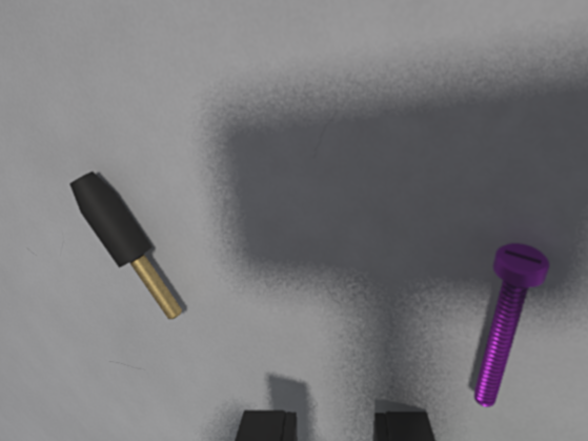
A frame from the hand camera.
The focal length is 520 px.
nearer of the spot at x=234, y=189 and the bolt at x=516, y=276 ... the bolt at x=516, y=276
direct distance the plug at x=121, y=236–the bolt at x=516, y=276 ... 90 millimetres
the plug at x=121, y=236 camera distance ... 125 millimetres
distance the spot at x=234, y=189 to the spot at x=43, y=427 ... 217 millimetres
farther target (the spot at x=282, y=400, the spot at x=8, y=242) ... the spot at x=8, y=242
direct distance the spot at x=218, y=34–the spot at x=301, y=189 ... 31 millimetres
